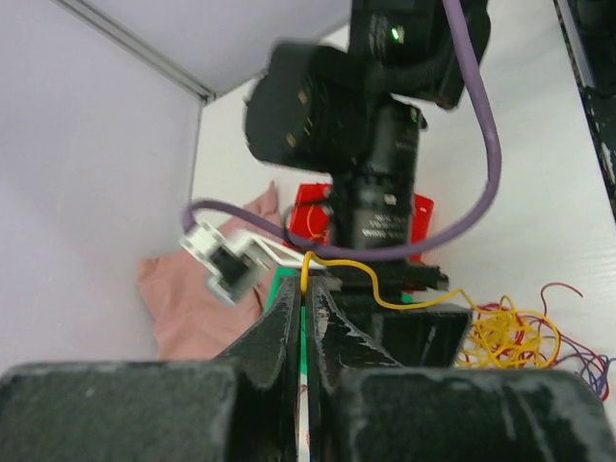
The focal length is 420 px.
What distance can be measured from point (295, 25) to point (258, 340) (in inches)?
34.36

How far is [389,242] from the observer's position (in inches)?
10.51

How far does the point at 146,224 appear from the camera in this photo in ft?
2.707

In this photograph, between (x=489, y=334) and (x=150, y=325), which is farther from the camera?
(x=150, y=325)

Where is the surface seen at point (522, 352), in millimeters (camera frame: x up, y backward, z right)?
(-124, -421, 219)

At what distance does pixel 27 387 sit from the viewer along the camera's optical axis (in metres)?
0.033

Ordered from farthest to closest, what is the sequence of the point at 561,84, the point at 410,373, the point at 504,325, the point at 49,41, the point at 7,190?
the point at 49,41 → the point at 7,190 → the point at 561,84 → the point at 504,325 → the point at 410,373

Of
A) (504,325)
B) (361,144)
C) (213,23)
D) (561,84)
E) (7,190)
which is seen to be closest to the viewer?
(361,144)

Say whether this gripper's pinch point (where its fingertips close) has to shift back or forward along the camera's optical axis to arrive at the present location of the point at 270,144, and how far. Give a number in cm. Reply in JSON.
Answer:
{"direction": "forward", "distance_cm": 7.2}

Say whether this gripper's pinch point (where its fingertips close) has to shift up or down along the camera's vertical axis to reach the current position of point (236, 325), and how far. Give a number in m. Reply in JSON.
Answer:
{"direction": "down", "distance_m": 0.132}

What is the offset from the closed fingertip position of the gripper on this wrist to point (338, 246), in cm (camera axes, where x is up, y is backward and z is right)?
(0.8, -12.8, 2.1)

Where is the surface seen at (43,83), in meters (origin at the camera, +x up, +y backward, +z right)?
(0.258, -0.721, -0.461)

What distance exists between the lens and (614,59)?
0.447 metres

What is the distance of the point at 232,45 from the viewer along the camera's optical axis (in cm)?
89.4

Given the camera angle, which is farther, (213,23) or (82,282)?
(213,23)

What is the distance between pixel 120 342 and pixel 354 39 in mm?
664

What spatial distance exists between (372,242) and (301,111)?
0.098 metres

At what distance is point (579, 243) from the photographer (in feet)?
1.399

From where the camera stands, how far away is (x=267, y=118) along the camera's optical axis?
0.225 m

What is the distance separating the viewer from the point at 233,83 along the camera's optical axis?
0.995 meters

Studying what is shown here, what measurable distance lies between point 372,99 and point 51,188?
0.647 meters

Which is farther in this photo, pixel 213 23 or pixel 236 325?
pixel 213 23

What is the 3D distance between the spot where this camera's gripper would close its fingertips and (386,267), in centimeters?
12.1

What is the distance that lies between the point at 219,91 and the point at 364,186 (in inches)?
33.55

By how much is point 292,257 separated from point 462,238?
312 millimetres

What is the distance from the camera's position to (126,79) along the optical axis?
2.832 ft

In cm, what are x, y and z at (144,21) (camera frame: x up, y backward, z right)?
(42.4, -83.9, -33.1)
